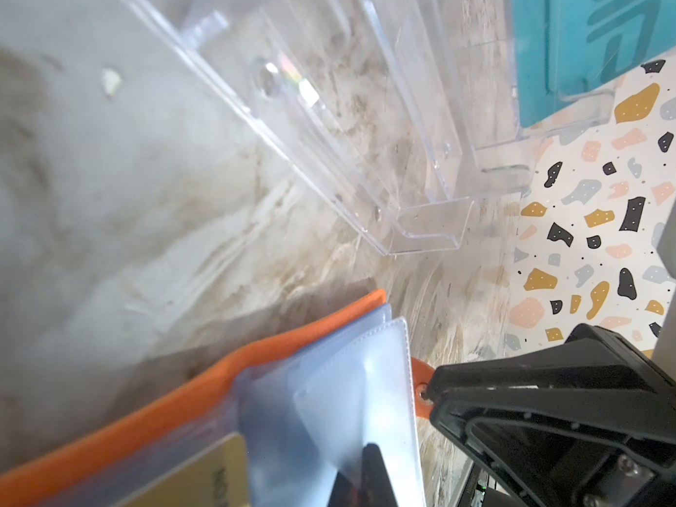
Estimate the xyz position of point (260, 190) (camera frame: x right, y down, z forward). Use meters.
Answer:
(-0.019, -0.014, 0.084)

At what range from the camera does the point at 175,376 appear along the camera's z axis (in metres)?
0.069

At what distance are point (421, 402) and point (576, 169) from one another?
602 mm

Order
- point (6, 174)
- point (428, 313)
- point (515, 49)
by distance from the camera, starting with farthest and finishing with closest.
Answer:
point (428, 313) → point (515, 49) → point (6, 174)

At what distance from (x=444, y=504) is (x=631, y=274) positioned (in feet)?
1.661

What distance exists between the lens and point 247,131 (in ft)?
0.263

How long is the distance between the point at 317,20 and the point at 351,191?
0.045 metres

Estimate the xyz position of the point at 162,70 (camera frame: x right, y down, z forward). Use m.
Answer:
(-0.031, -0.030, 0.064)

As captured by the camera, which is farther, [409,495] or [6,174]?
[409,495]

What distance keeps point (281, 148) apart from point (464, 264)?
21.3 centimetres

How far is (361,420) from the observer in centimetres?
10.6

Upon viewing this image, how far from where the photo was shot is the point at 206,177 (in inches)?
2.84

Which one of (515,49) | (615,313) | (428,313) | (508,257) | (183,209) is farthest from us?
(615,313)

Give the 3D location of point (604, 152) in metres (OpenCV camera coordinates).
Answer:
(0.449, -0.157, 0.535)

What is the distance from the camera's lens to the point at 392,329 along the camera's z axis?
11.5 cm

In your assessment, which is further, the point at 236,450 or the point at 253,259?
the point at 253,259

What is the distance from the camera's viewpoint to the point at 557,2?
90 millimetres

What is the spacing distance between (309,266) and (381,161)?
0.056 meters

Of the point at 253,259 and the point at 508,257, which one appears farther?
the point at 508,257

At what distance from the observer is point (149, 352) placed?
0.211 feet

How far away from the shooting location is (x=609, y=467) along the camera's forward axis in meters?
0.110

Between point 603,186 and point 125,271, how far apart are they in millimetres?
694

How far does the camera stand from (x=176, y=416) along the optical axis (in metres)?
0.065
